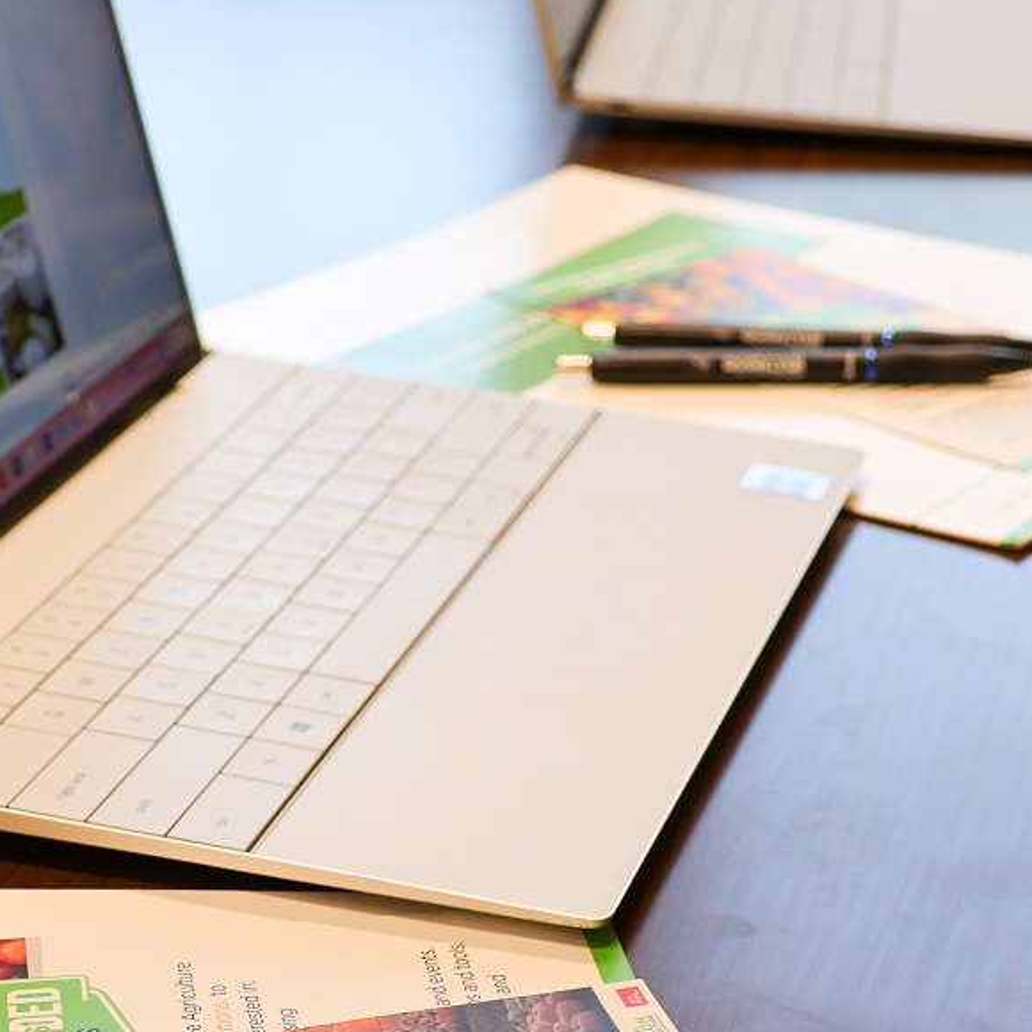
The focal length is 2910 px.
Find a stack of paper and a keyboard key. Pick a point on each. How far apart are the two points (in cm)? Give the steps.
Stack of paper: pixel (806, 282), depth ≈ 86.6 cm
Keyboard key: pixel (401, 609), depth ≈ 66.4 cm
Offset across the image ≈ 15.9 cm
Depth offset = 86.6 − 66.4 = 20.2 cm
Distance = √(offset across the image² + depth offset²) = √(15.9² + 20.2²) = 25.7 cm
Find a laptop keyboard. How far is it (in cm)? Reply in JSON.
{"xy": [239, 611], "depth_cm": 66.2}
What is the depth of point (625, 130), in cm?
99.5
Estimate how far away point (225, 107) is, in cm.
100.1
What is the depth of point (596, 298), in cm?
85.5
